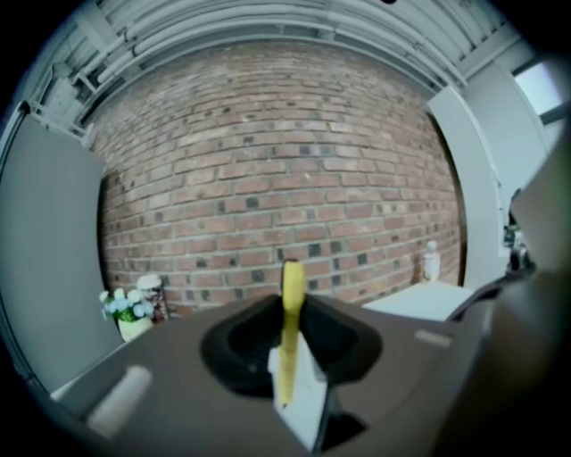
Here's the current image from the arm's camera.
> Which has the larger depth value, the point at (286, 136) or the knife at (289, 326)?
My answer is the point at (286, 136).
> Which has the larger depth value, the point at (382, 176) or the point at (185, 179)?
My answer is the point at (382, 176).
> Looking at this photo, what's the depth of the point at (359, 203)? (in centimetres)
The depth is 44.2 centimetres.
